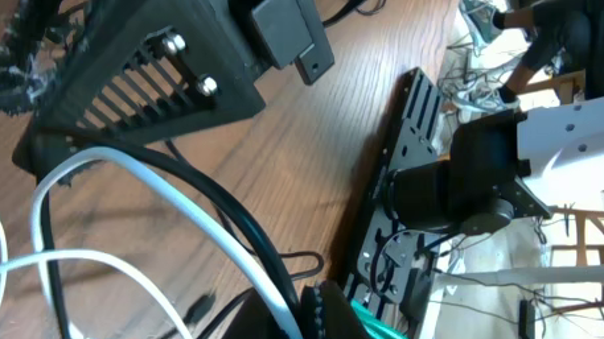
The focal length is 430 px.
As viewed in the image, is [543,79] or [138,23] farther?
[543,79]

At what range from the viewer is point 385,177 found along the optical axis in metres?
0.444

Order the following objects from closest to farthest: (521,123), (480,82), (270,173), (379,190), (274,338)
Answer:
(274,338) → (521,123) → (270,173) → (379,190) → (480,82)

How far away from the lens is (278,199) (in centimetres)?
38.0

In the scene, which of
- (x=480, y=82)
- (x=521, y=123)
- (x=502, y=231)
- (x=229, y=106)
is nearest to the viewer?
(x=229, y=106)

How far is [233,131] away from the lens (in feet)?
1.192

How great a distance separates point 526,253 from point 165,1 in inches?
118.64

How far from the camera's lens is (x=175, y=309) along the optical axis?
0.297m

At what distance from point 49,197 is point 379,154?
1.095 feet

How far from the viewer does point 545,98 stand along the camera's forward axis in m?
2.105

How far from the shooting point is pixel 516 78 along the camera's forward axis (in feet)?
6.224

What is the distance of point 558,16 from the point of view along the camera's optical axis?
1776mm

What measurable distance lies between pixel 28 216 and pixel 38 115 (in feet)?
0.501

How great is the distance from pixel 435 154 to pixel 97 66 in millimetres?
463

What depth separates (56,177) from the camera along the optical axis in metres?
0.132

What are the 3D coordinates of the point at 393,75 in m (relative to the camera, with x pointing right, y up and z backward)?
(0.118, 0.121, -0.551)

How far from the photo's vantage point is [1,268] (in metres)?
0.220

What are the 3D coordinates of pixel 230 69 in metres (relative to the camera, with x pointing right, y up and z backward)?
(-0.023, 0.032, -0.137)

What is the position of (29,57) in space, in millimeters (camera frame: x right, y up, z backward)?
(-101, 42, -155)

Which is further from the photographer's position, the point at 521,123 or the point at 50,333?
the point at 521,123

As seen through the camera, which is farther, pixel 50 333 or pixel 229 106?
pixel 50 333

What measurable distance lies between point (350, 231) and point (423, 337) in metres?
1.584

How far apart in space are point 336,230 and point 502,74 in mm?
2199
